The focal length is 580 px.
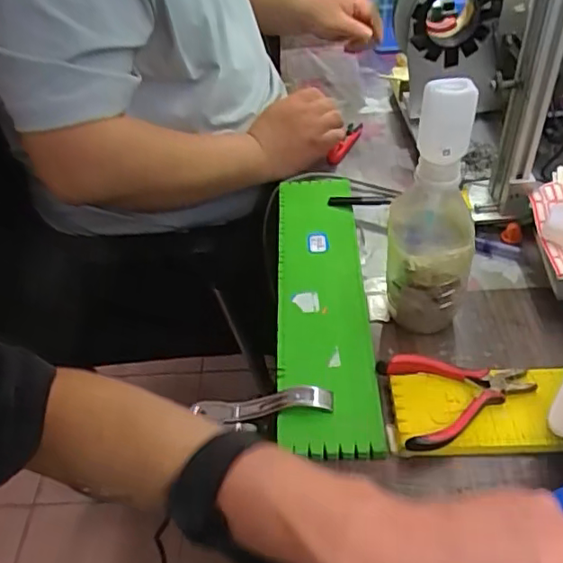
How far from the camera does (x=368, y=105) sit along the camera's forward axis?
2.935 feet

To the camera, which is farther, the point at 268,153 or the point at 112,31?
the point at 268,153

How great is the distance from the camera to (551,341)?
50.8 cm

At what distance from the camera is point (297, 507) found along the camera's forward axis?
10.37 inches

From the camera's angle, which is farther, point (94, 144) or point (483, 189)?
point (483, 189)

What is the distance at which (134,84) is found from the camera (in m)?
0.590

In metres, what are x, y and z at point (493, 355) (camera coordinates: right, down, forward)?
(0.182, 0.064, 0.501)

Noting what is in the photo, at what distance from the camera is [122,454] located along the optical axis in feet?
1.062

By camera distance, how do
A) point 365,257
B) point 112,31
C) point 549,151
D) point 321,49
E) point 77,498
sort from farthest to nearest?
point 77,498 → point 321,49 → point 549,151 → point 365,257 → point 112,31

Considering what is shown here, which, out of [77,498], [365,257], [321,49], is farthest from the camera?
[77,498]

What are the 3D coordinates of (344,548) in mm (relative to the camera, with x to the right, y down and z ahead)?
(27, 114, 249)

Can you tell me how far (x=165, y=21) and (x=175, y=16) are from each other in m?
0.026

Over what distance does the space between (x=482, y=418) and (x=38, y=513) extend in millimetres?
1050

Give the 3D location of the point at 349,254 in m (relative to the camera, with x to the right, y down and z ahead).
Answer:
(0.070, -0.028, 0.604)

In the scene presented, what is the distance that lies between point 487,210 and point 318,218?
6.99 inches

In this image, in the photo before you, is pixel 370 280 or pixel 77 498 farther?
pixel 77 498

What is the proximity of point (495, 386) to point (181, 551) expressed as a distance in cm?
81.5

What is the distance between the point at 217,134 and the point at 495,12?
34.4cm

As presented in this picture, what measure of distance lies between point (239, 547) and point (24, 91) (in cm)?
42.8

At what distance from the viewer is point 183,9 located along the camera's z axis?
63.2cm

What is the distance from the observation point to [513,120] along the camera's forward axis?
53.6 cm

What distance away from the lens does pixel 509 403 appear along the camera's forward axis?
1.459ft

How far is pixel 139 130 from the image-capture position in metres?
0.584
